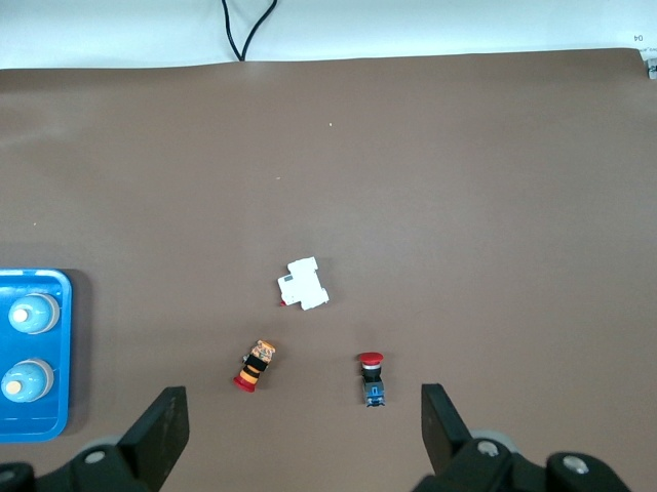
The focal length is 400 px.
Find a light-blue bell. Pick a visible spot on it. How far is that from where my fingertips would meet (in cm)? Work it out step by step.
Where the fingertips would meet: at (304, 392), depth ~ 16.4 cm
Light-blue bell: at (35, 312), depth ~ 60.3 cm
Ahead = object depth - fingertip depth = 60.3 - 16.4 = 43.9 cm
Right of the fingertips ~ -44.2 cm
Down from the fingertips ~ 3.9 cm
Straight-line distance = sqrt(ahead**2 + right**2 + down**2) = sqrt(43.9**2 + (-44.2)**2 + 3.9**2) = 62.4 cm
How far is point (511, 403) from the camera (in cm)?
65.9
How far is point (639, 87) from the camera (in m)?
0.698
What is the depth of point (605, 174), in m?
0.687
